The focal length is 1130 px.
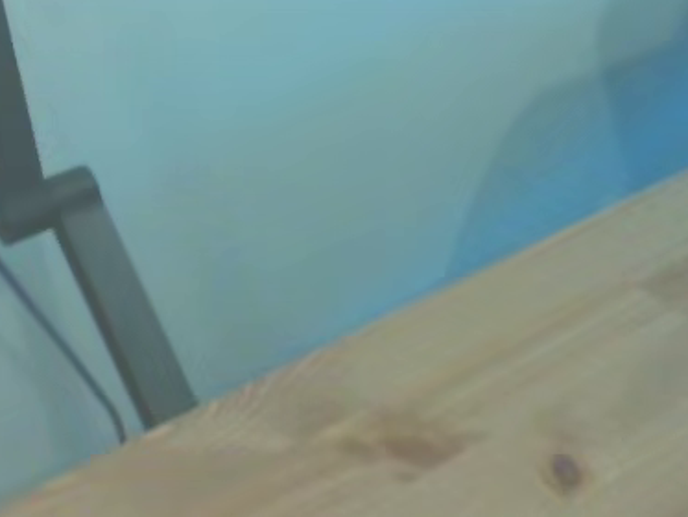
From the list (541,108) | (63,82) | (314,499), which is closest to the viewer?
(314,499)

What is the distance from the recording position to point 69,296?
33.30 inches

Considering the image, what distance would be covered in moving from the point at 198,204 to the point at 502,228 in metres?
0.380

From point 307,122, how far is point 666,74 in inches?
17.89

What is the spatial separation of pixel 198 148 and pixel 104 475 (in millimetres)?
422

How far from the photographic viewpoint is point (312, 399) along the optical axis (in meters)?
0.506

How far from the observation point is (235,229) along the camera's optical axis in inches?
36.11

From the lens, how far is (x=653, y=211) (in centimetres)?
64.7

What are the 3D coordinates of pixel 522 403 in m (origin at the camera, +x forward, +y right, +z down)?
(0.513, 0.079, 0.065)

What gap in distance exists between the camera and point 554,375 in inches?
20.85

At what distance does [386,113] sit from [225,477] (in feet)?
1.774

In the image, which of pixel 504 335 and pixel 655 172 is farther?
pixel 655 172

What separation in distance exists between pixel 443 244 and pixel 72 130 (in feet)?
1.445

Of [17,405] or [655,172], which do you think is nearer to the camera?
[17,405]

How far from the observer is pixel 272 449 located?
0.479 metres

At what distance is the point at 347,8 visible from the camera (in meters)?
0.865

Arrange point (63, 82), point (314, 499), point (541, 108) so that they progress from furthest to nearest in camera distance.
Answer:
1. point (541, 108)
2. point (63, 82)
3. point (314, 499)

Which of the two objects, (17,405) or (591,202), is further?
(591,202)

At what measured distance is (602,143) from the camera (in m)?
1.173

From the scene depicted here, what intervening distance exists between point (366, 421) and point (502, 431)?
0.059m

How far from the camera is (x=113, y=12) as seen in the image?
741 mm

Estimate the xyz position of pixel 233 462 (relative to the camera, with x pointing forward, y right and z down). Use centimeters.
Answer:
(47.2, -4.6, 8.5)

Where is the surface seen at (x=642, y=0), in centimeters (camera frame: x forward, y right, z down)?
(108.9, 27.8, -24.1)
